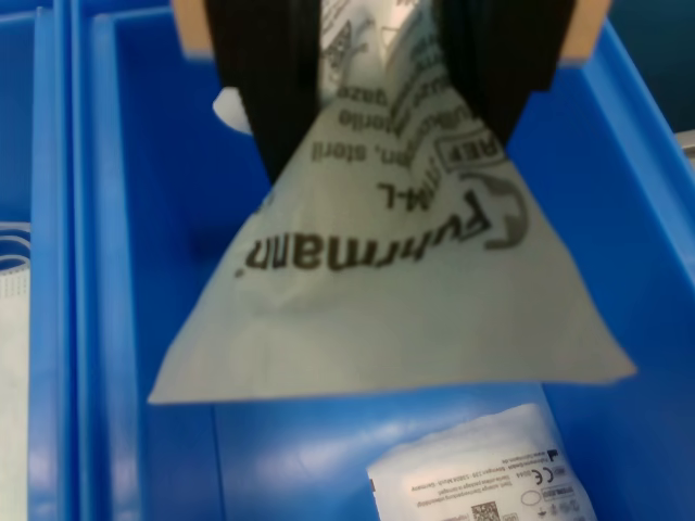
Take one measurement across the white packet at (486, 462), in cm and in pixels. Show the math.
True span ≈ 6.3 cm
Edges: (376, 462), (568, 462)
Span in the image = 568 - 376 = 192 px
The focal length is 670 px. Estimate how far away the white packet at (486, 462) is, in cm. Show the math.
Depth = focal length · true span / span in the image = 670 · 6.3 / 192 = 22.0 cm
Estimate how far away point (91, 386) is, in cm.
14.5
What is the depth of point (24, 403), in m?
0.25
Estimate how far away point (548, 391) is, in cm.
24.9
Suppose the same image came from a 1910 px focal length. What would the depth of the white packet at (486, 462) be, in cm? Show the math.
Depth = focal length · true span / span in the image = 1910 · 6.3 / 192 = 62.7 cm
